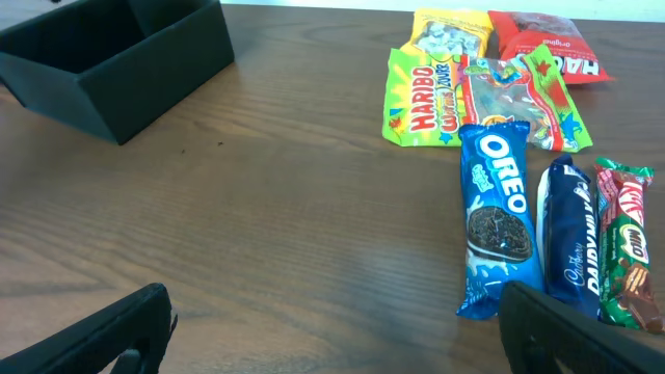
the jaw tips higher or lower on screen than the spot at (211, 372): Higher.
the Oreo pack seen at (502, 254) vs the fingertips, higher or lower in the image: Higher.
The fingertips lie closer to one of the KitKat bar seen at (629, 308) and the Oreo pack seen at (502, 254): the Oreo pack.
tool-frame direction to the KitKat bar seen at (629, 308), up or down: Down.
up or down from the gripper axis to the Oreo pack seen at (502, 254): Down.
